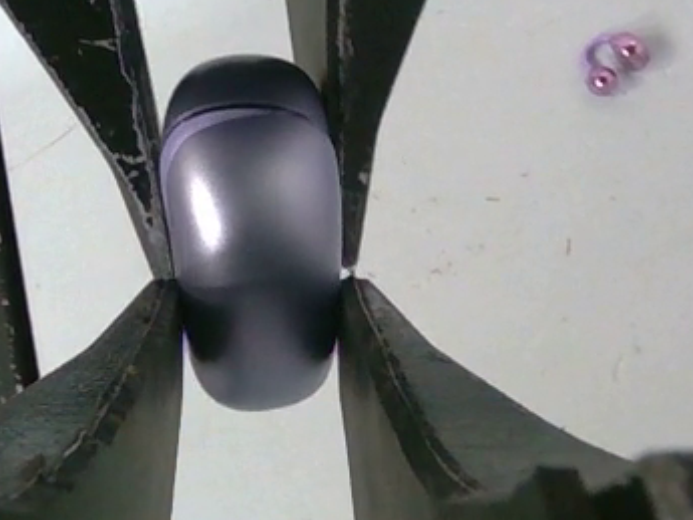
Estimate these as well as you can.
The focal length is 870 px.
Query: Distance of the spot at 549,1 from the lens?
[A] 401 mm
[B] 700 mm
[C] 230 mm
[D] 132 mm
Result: A
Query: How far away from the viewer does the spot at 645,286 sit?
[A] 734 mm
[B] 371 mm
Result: B
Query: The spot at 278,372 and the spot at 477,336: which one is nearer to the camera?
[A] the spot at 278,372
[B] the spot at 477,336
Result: A
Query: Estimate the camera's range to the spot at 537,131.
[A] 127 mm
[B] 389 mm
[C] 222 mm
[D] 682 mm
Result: B
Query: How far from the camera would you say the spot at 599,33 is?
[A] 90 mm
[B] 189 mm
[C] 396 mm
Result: C
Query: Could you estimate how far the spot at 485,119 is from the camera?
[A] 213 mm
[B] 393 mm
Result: B
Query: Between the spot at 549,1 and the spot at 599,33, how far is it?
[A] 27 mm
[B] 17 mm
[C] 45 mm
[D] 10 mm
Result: A
